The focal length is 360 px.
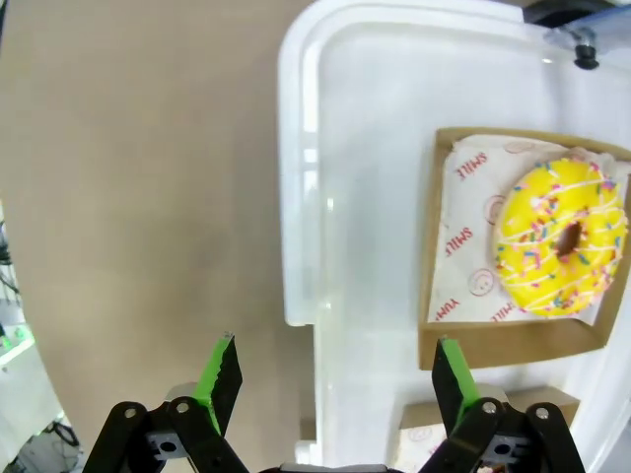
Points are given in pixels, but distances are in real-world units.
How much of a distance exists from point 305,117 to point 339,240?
7.4 centimetres

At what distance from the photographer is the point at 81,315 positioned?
244mm

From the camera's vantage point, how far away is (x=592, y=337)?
0.192m

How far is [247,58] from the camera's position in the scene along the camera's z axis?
0.185 meters

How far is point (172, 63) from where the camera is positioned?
0.616 feet

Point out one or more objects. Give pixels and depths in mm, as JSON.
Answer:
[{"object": "yellow donut", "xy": [561, 239], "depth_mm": 177}]

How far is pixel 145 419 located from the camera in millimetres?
88

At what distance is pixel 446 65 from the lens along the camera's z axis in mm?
171

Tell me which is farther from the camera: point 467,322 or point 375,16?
point 467,322

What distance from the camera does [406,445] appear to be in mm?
246

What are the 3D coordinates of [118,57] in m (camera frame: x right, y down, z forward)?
(-0.130, -0.123, 0.187)

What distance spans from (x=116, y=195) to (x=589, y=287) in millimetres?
303

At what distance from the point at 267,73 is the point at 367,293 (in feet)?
0.470

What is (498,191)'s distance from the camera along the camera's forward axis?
0.193 meters

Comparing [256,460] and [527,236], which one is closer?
[527,236]

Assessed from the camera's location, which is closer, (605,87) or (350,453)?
(605,87)

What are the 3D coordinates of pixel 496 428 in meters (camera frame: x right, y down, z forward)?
(0.049, 0.050, 0.081)

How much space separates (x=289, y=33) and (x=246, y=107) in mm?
54
